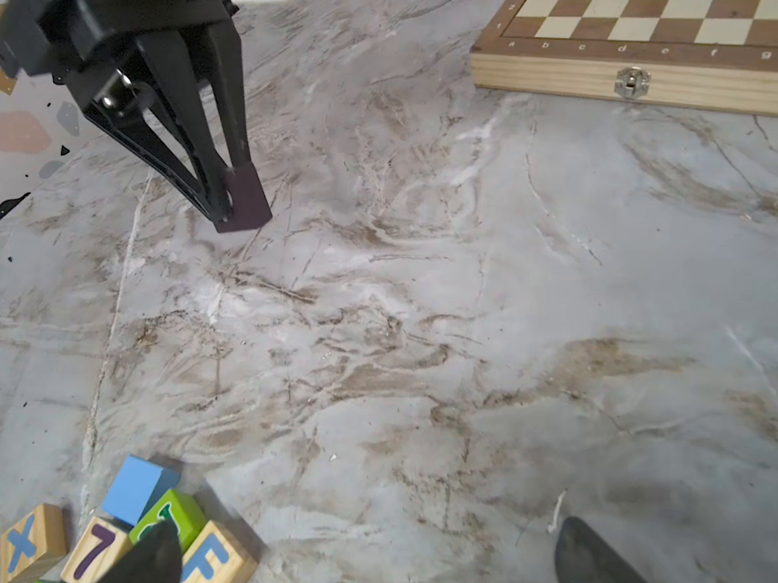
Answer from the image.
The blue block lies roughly 7.9in from the fingertips.
